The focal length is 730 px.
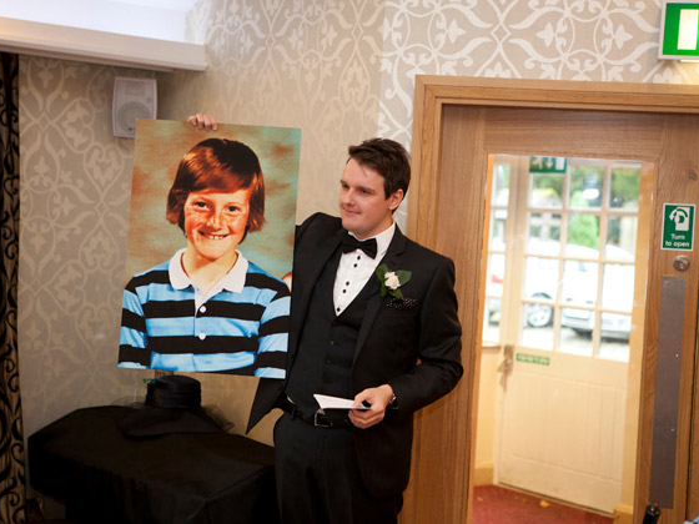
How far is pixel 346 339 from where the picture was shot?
2.16 m

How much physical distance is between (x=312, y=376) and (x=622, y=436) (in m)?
1.25

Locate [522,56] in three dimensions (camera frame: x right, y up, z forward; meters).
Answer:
(0.62, 0.73, 2.60)

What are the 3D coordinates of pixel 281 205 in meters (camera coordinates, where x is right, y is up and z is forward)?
(-0.21, 0.18, 2.26)

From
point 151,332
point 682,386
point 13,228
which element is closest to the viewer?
point 151,332

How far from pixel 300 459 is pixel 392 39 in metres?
1.56

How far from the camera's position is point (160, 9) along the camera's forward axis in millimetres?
3802

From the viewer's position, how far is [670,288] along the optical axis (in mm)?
2604

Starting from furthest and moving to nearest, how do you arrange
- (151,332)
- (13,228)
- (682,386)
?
(13,228), (682,386), (151,332)

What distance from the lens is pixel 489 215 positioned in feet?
8.93

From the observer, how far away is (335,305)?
7.19 ft

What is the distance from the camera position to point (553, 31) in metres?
2.58

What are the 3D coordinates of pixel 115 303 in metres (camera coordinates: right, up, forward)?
(-1.26, -0.23, 3.89)

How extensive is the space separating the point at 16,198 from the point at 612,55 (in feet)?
8.96

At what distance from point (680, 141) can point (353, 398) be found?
1492mm

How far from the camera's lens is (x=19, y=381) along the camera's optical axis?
3.53 meters

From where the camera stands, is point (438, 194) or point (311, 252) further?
point (438, 194)

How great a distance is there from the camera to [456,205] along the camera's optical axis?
8.95 feet

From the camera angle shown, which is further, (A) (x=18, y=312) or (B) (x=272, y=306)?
(A) (x=18, y=312)

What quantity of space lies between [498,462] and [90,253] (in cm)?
234

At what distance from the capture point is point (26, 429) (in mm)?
3679

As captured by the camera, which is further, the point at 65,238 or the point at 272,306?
the point at 65,238

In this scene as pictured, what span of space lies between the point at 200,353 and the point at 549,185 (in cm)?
139
